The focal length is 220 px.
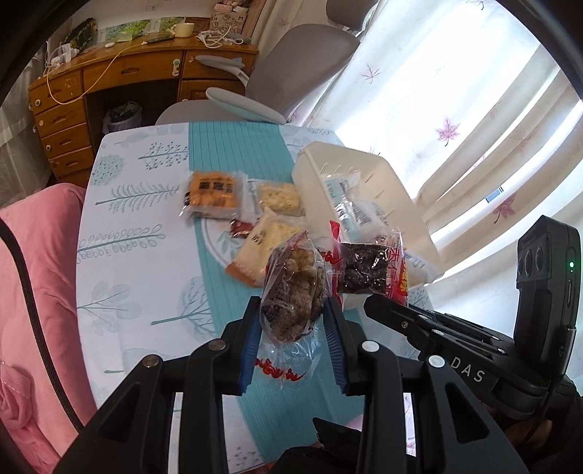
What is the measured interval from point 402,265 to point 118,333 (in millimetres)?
333

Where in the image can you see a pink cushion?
[56,267]

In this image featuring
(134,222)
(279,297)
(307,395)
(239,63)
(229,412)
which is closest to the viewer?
(279,297)

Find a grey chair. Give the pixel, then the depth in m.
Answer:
[292, 66], 0.593 m

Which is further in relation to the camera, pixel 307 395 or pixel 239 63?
pixel 239 63

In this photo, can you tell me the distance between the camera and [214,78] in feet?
2.620

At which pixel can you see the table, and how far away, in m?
[120,237], 0.272 m

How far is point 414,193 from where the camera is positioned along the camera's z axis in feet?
1.518

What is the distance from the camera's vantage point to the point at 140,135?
1.209ft

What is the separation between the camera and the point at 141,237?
287mm

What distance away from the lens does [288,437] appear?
228mm

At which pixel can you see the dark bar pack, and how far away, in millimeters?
[364,270], 164 millimeters

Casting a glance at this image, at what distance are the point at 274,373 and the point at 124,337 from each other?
236 millimetres

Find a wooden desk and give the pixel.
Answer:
(109, 84)

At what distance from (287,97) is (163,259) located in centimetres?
62.5

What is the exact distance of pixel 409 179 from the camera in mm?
466

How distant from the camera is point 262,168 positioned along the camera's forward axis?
442 millimetres

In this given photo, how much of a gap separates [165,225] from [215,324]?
0.557 feet

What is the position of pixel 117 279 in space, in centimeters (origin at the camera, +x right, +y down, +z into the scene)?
(-24.4, 4.5, 24.6)

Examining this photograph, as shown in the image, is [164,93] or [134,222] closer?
[134,222]

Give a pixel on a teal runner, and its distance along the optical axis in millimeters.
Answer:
(233, 153), 434 millimeters

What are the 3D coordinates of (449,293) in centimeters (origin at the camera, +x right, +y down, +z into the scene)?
(35.5, 10.3, 40.1)

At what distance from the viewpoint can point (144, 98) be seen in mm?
975
